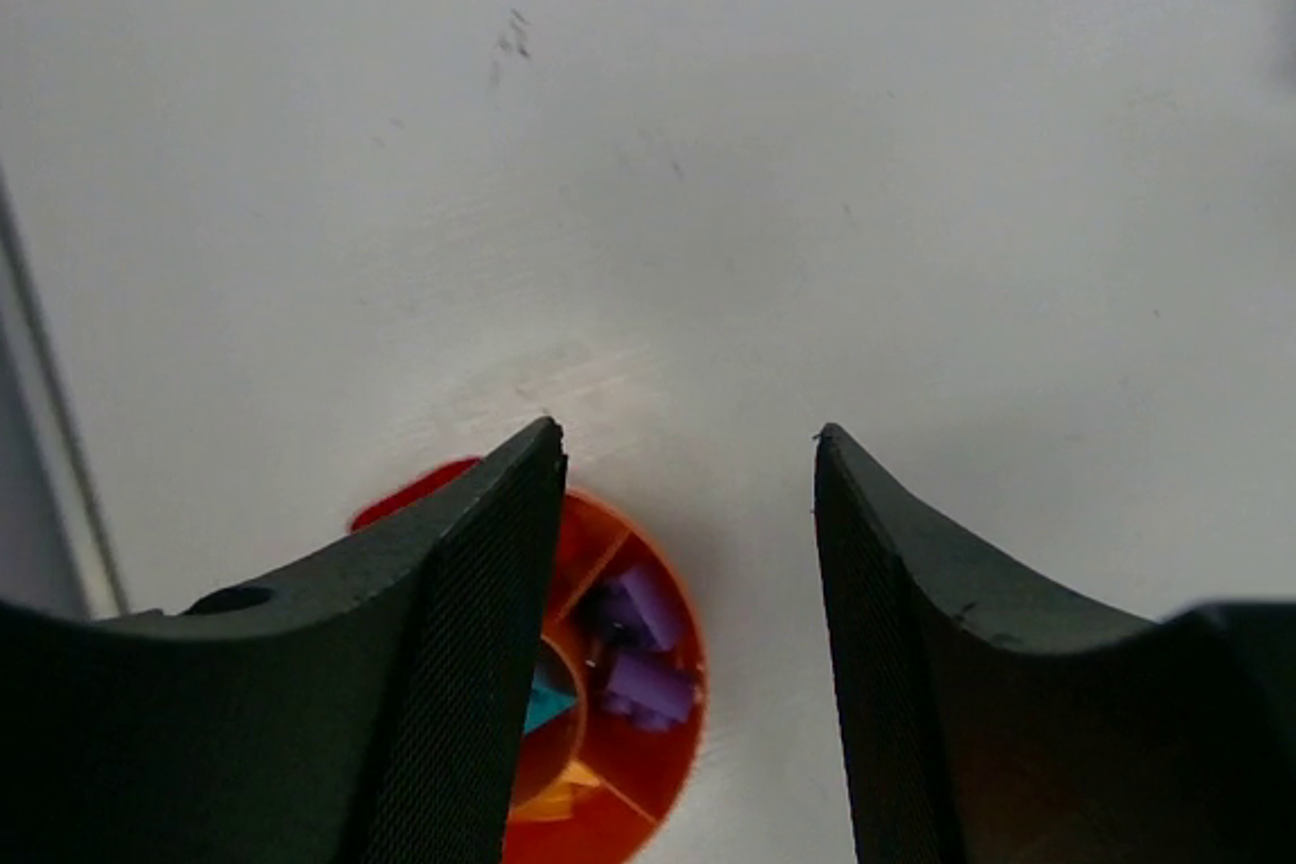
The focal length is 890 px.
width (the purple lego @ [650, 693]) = 31 mm
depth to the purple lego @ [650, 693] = 319 mm
